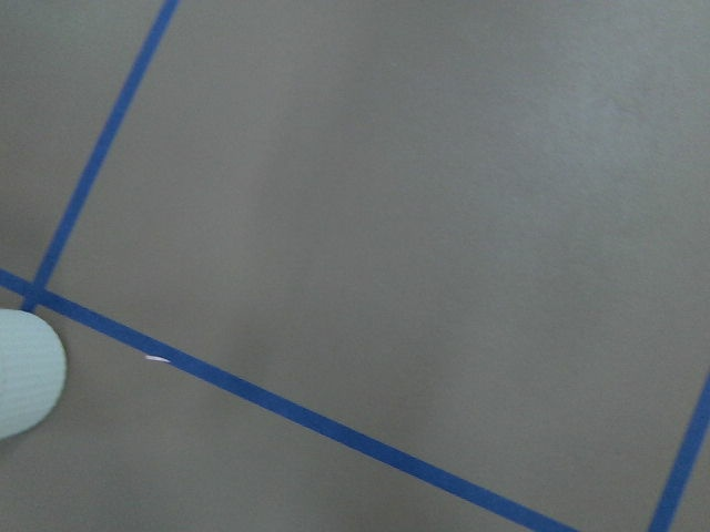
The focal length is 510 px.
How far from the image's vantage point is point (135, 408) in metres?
0.312

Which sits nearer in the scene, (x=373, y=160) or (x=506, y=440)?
(x=506, y=440)

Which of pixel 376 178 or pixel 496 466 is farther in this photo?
pixel 376 178

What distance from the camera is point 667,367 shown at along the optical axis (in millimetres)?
285

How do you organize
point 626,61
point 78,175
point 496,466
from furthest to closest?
1. point 78,175
2. point 626,61
3. point 496,466

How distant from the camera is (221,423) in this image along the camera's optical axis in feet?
1.003

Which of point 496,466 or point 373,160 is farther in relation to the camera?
point 373,160

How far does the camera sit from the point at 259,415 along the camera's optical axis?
0.997ft

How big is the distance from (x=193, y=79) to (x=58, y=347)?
190mm

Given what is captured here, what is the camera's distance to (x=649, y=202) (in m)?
0.296

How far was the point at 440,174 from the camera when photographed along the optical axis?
12.22 inches

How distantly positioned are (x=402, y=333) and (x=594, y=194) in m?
0.138

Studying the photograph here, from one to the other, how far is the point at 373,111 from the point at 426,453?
0.680 ft

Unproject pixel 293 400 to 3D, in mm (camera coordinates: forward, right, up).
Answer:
(303, -37, -81)

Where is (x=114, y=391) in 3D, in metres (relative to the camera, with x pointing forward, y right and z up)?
(0.315, -0.148, -0.078)

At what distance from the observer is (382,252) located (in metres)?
0.308

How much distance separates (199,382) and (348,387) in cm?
9.1

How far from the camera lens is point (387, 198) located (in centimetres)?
31.2

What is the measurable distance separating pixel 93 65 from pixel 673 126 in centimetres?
36.9

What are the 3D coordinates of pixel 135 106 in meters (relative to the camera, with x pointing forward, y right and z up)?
(0.336, -0.145, 0.103)

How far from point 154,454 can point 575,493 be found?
243mm

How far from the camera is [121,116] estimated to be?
337mm

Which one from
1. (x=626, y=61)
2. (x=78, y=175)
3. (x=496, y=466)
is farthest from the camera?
(x=78, y=175)
